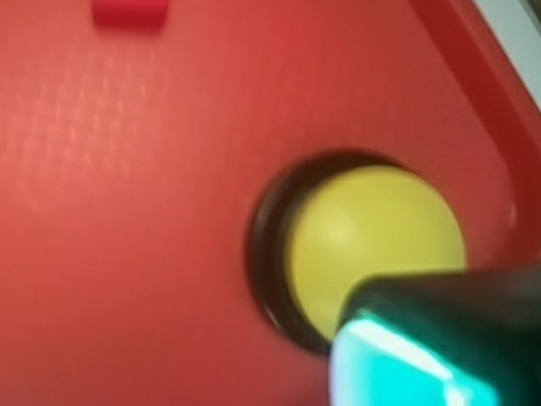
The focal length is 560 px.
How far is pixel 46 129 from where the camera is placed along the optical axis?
22.9 cm

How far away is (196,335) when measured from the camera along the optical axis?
9.80 inches

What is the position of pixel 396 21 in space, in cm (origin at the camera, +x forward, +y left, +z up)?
(27.2, -5.9, 8.5)

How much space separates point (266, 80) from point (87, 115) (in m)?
0.082

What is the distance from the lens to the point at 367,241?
0.224 meters

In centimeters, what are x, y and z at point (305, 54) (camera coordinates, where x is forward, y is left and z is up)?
(26.0, -1.7, 6.7)

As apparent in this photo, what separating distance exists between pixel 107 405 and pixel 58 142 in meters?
0.117

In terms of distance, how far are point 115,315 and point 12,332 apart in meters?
0.045

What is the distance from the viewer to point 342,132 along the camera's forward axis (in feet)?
0.872

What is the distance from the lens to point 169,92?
243 mm

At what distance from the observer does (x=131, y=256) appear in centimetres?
24.0

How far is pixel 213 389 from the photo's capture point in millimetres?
251

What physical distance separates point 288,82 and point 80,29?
9.7 centimetres

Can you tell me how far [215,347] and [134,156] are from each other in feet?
0.301

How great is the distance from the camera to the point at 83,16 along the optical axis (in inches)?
9.13

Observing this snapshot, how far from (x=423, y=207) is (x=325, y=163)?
0.042 metres

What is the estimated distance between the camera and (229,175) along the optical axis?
252 millimetres

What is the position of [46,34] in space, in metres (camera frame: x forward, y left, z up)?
(0.228, 0.096, 0.074)
